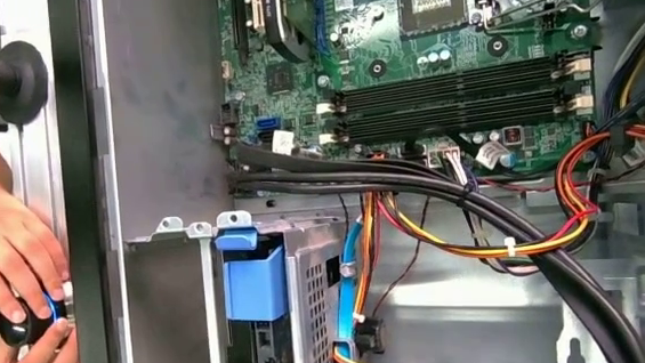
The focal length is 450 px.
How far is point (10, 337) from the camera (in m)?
0.41
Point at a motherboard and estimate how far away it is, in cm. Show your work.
Position in the image: (410, 51)
Edges: (222, 59), (591, 59)
Span in the image = 591 - 222 = 369 px
Physical span ~ 24.4 cm
Depth = focal length * physical span / span in the image = 450 * 24.4 / 369 = 29.8 cm
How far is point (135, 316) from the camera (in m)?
0.24
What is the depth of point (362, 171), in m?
0.25
